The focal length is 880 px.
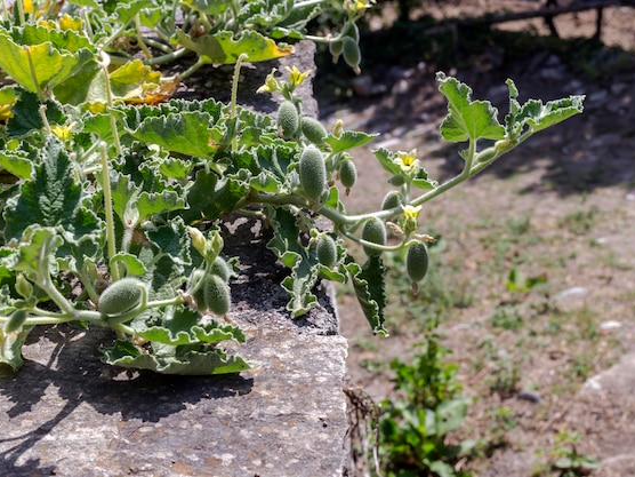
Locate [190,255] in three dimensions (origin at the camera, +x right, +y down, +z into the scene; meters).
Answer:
(-0.20, 0.03, 1.40)

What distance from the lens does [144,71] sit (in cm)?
198

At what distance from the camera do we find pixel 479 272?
5.03 m

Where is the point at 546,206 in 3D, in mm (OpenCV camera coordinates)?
(1473, -206, 5650)

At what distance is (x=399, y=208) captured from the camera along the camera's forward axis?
1.59 metres

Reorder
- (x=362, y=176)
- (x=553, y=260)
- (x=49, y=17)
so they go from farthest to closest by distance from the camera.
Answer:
(x=362, y=176)
(x=553, y=260)
(x=49, y=17)

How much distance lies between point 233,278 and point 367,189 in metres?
4.66

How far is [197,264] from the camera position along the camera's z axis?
1412 millimetres

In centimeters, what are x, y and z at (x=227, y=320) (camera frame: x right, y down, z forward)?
(-13, 12, 131)

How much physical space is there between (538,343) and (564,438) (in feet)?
2.86

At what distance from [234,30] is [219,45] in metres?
0.24

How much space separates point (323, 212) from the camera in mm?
1585

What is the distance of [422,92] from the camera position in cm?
780

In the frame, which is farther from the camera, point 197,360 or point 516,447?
point 516,447

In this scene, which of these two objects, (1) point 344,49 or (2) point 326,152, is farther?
(1) point 344,49

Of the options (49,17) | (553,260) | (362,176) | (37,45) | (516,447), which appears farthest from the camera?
(362,176)

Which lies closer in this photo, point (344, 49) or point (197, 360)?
point (197, 360)

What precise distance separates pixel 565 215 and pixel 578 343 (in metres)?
1.44

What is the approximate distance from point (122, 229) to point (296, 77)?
0.52 m

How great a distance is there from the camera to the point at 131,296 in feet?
3.99

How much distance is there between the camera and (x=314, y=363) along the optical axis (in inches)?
53.8

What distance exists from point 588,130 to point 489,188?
1172 millimetres

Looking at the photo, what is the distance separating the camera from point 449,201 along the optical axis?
5944 millimetres
